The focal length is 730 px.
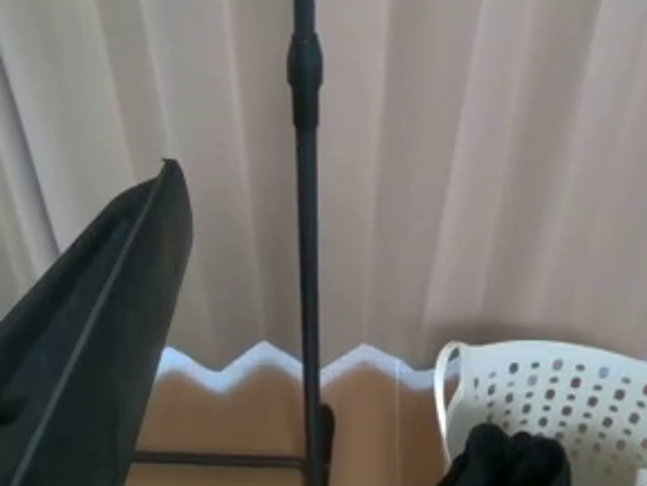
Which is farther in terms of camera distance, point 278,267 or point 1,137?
point 278,267

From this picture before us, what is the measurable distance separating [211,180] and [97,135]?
0.180 metres

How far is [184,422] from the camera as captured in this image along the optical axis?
4.628ft

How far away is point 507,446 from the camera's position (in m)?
0.906

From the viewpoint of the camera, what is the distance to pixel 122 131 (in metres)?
1.118

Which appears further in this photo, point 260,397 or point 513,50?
point 260,397

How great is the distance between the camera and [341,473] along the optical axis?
1316mm

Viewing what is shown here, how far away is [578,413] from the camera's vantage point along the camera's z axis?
1170 millimetres

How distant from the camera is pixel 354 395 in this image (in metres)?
1.452

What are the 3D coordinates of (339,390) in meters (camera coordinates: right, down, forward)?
(0.036, 0.293, 1.457)

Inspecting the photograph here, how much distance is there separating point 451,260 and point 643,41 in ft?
1.612

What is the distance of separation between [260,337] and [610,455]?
684mm

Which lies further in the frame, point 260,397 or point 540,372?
point 260,397

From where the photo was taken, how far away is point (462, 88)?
3.404 ft

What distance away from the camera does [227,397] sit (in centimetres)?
145.5

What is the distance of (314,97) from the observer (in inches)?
27.82

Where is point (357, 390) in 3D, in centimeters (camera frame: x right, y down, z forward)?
(7.2, 29.4, 145.7)

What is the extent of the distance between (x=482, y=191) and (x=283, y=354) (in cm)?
54.1

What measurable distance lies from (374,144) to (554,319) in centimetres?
53.0

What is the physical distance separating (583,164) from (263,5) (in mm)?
549

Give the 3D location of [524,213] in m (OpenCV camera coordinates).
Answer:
(0.342, -0.050, 1.198)
